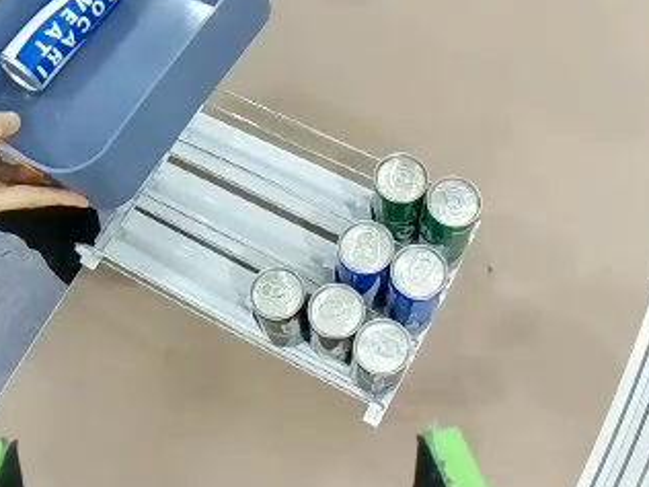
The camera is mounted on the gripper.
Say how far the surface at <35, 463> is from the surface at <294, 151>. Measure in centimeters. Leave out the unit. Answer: 46
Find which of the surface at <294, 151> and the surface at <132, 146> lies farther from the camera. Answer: surface at <294, 151>
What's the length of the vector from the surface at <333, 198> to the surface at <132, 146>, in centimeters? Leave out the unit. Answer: 32
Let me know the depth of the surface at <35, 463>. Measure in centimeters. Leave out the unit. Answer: 73
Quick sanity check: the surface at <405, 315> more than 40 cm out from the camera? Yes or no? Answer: Yes.
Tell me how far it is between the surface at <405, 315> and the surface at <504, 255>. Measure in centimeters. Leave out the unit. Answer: 18
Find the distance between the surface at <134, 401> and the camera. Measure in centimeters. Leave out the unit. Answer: 76
